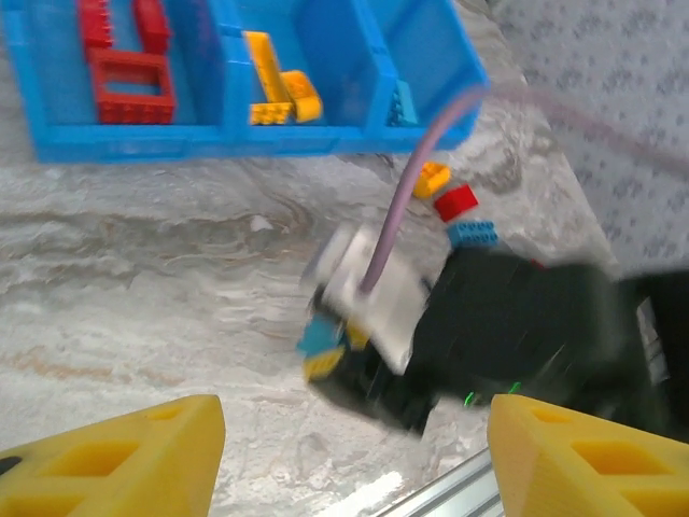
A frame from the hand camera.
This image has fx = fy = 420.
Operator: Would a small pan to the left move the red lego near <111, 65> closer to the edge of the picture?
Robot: no
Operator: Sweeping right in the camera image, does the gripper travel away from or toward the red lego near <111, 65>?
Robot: away from
